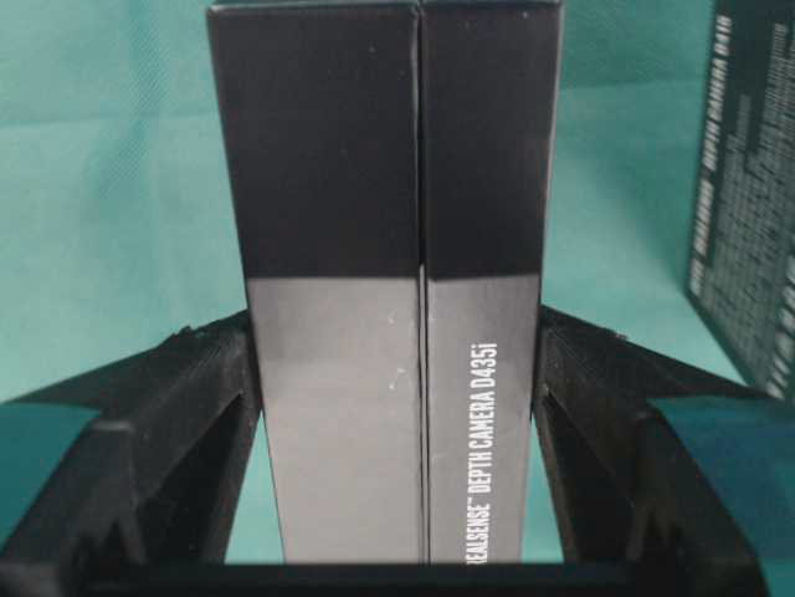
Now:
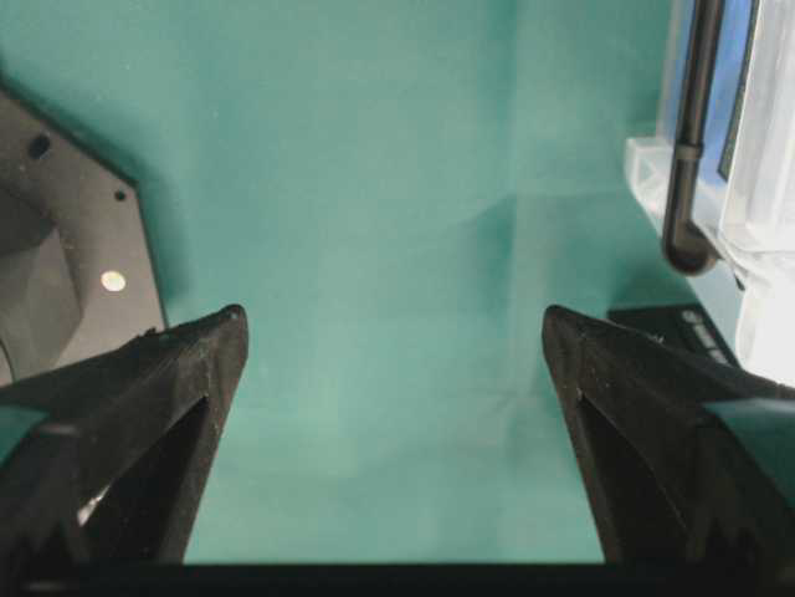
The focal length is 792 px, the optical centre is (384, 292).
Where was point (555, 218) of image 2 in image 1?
out of view
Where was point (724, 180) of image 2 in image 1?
out of view
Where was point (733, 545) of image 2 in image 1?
on the gripper
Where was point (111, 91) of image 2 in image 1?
out of view
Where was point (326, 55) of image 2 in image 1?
out of view
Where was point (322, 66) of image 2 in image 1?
out of view
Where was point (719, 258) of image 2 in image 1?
out of view
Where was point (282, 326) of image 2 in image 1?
out of view
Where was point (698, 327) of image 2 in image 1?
out of view
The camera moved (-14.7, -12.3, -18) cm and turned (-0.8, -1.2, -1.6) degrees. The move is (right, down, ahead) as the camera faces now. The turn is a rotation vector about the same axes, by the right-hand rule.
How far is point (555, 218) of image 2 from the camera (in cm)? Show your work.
In image 1: out of view, so can't triangulate
Depth by eye: about 39.9 cm
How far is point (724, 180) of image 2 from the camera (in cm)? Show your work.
In image 1: out of view, so can't triangulate
Depth by eye: about 28.3 cm
